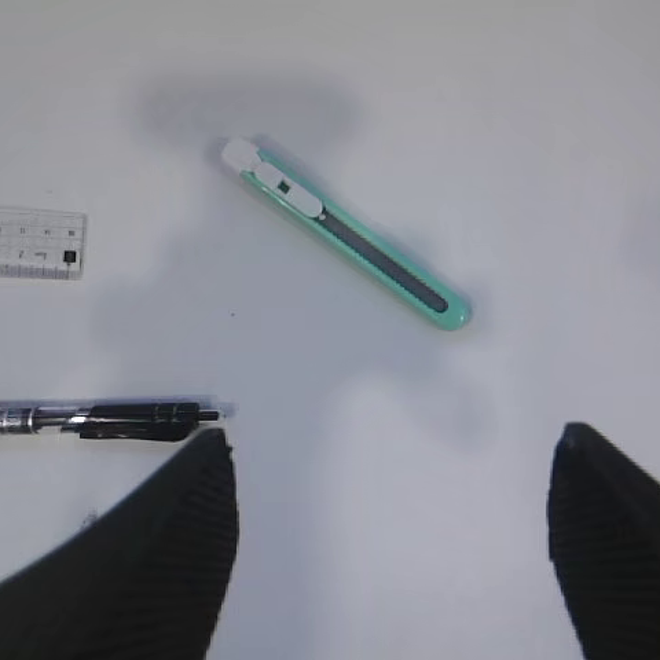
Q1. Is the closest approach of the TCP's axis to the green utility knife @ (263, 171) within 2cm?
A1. no

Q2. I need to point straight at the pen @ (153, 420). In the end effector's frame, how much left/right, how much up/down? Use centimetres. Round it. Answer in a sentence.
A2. The in-plane displacement from the gripper axis to the pen @ (153, 420) amounts to 10cm left and 9cm down.

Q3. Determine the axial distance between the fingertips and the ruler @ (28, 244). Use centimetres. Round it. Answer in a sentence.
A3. For the fingertips to be even with the ruler @ (28, 244), the arm must advance 19cm.

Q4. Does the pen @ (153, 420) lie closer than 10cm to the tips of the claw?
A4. no

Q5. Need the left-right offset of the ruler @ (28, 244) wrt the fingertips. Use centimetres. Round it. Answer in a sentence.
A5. Lining my fingers up with the ruler @ (28, 244) takes a sideways move of 15cm left.

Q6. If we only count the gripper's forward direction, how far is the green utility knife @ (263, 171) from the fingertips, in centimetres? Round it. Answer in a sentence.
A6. The along-axis distance from the fingertips to the green utility knife @ (263, 171) works out to 19cm.

